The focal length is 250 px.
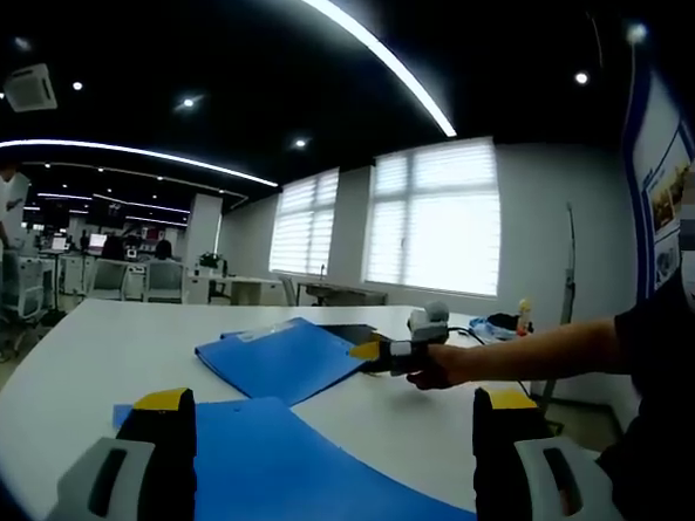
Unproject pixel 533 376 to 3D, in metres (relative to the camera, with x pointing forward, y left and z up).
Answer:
(0.294, -0.318, -0.186)

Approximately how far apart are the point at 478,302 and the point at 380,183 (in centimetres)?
203.3

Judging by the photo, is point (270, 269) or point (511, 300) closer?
point (511, 300)

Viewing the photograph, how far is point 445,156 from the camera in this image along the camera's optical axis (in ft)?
8.685

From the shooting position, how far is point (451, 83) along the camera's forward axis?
72.10 inches

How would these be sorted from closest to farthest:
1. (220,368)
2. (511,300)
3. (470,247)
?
(220,368)
(511,300)
(470,247)

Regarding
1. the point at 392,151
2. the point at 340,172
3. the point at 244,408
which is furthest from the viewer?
the point at 340,172

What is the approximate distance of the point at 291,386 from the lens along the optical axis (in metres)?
0.361

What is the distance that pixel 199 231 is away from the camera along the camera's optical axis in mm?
5151

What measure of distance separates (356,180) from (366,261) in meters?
1.259

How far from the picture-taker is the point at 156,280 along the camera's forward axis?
6.668ft

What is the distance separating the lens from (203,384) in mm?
303

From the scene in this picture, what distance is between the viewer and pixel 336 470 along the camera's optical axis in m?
0.180

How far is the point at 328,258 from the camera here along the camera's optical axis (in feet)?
12.396

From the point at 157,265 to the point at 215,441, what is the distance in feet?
8.596

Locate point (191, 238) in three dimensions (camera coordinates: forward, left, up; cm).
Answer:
(502.2, 367.6, 58.6)

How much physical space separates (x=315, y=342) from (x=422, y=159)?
2.950 meters

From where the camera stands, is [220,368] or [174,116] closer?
[220,368]

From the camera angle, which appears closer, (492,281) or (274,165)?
(492,281)

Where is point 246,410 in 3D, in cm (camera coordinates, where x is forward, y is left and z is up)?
(26.1, 13.1, -19.5)

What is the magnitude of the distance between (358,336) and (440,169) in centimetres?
263.4

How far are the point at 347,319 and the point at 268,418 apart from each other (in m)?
0.881

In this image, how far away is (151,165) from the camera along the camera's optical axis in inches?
141.69
